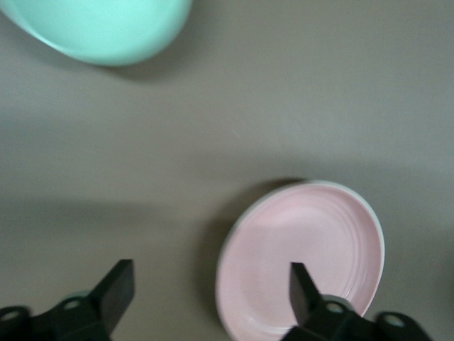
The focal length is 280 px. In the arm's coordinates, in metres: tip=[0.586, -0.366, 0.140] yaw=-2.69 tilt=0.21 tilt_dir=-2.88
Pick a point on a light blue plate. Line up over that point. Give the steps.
Light blue plate: at (103, 32)
Going straight down, the gripper lands at: (193, 217)
Offset right in the image ≈ -0.072 m
Offset up in the image ≈ 0.174 m
Image right, in the arm's axes = (cos(yaw), sin(yaw)) = (cos(-2.69), sin(-2.69)) = (-0.900, -0.436)
Image up, in the arm's axes = (-sin(yaw), cos(yaw)) = (0.436, -0.900)
Move = offset right · image right + offset up · image up = -0.072 · (-0.900, -0.436) + 0.174 · (0.436, -0.900) = (0.141, -0.125) m
Goal = tip + move = (0.586, -0.366) + (0.141, -0.125) = (0.727, -0.491) m
Length of the move = √(0.141² + (-0.125)²) = 0.188 m
Lined up already (within 0.02 m)? 0.188 ≥ 0.02, so no
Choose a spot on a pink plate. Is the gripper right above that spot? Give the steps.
Pink plate: at (317, 224)
Going straight down, the gripper lands at: (193, 217)
Offset right in the image ≈ 0.132 m
Offset up in the image ≈ -0.013 m
Image right, in the arm's axes = (cos(yaw), sin(yaw)) = (cos(-2.69), sin(-2.69)) = (-0.900, -0.436)
Image up, in the arm's axes = (-sin(yaw), cos(yaw)) = (0.436, -0.900)
Move = offset right · image right + offset up · image up = 0.132 · (-0.900, -0.436) + (-0.013) · (0.436, -0.900) = (-0.124, -0.046) m
Goal = tip + move = (0.586, -0.366) + (-0.124, -0.046) = (0.462, -0.412) m
Length of the move = √((-0.124)² + (-0.046)²) = 0.132 m
Lined up (within 0.02 m)? 0.132 ≥ 0.02, so no
